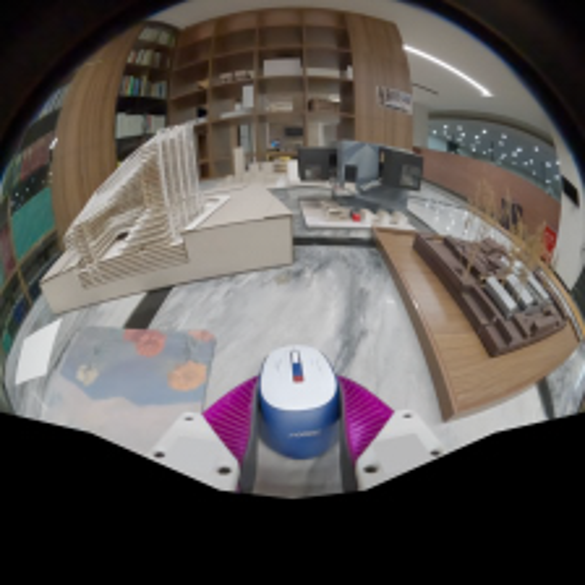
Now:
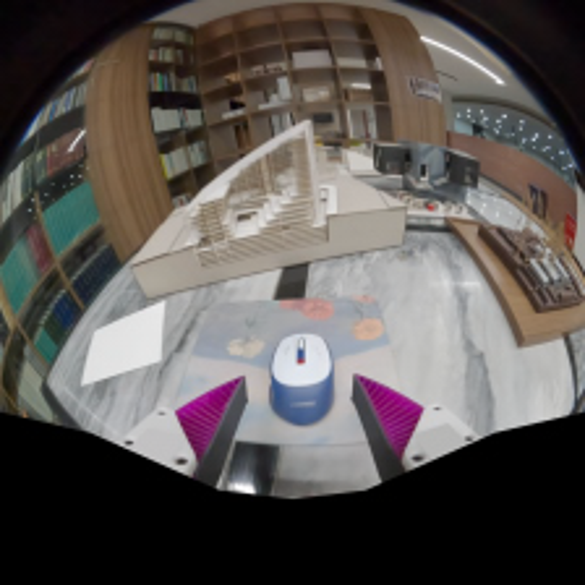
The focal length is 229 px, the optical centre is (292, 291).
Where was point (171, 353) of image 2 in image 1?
[51, 369]
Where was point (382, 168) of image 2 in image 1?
[302, 175]
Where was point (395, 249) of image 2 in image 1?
[279, 269]
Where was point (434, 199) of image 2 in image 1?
[362, 207]
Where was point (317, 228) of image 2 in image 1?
[174, 247]
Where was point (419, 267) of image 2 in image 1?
[300, 293]
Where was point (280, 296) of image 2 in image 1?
[130, 324]
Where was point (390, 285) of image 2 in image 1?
[244, 319]
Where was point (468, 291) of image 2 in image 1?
[368, 328]
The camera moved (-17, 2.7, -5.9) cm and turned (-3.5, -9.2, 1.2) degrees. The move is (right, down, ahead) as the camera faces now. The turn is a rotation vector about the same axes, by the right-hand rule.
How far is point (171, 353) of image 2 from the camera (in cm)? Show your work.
Match in image 1: (51, 369)
Lens distortion: too large to triangulate
Depth ≈ 29.0 cm
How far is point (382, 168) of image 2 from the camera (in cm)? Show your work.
Match in image 1: (302, 175)
Lens distortion: too large to triangulate
Depth ≈ 58.8 cm
